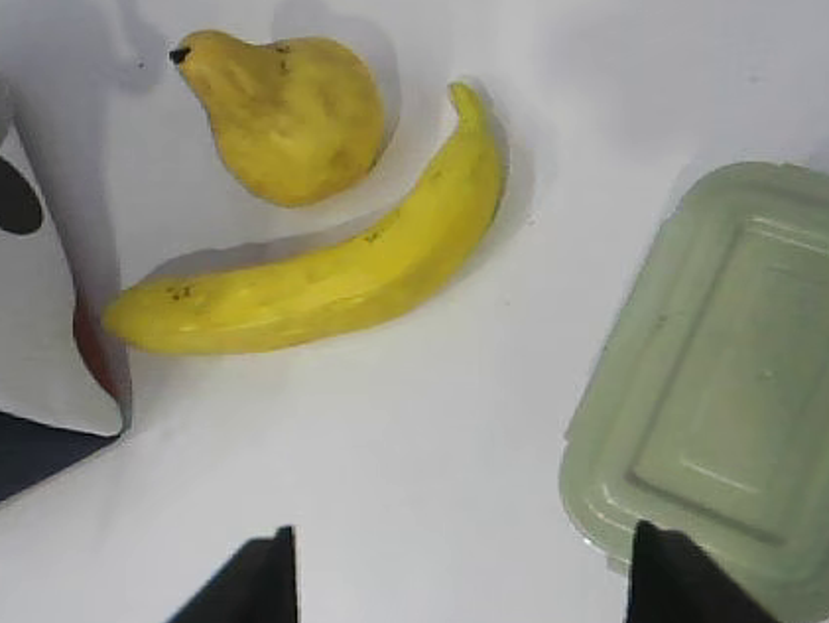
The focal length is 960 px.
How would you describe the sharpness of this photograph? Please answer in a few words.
Soft and slightly blurry.
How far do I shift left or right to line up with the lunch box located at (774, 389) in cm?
Should be 10.5 cm to the right.
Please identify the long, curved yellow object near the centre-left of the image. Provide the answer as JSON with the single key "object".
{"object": "banana"}
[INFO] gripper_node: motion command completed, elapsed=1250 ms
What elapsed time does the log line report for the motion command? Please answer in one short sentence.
The reported elapsed time is 1250 ms.
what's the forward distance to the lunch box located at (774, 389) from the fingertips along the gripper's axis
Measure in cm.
The lunch box located at (774, 389): 18.1 cm.
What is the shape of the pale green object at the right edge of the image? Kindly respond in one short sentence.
It appears to be a rectangle with rounded corners.
